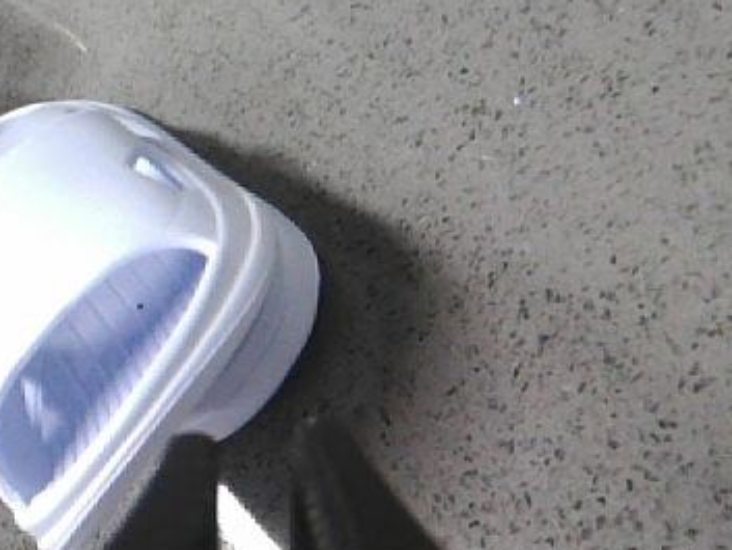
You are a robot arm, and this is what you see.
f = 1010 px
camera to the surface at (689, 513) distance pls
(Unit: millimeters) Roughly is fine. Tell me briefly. Roughly 234 mm.
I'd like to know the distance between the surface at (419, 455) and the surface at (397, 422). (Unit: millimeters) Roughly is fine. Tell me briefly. Roughly 13 mm.
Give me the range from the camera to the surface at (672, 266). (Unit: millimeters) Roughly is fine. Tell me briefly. The camera is 258 mm from the surface at (672, 266).
